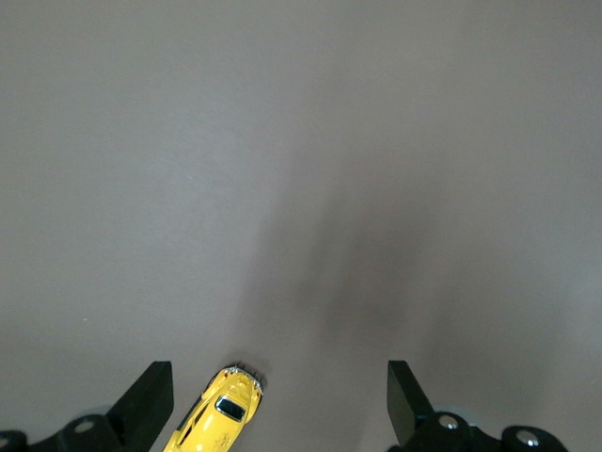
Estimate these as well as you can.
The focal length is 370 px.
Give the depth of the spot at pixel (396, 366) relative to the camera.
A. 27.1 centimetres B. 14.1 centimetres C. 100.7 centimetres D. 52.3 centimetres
B
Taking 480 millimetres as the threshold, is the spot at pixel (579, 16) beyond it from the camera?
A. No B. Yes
A
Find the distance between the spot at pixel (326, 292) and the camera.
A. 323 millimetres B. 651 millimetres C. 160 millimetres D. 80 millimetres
A
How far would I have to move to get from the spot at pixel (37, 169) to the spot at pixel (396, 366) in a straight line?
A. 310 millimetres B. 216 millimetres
A
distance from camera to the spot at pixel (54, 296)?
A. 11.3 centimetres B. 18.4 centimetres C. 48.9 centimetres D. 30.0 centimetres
D
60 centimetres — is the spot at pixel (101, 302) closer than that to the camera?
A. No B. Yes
B
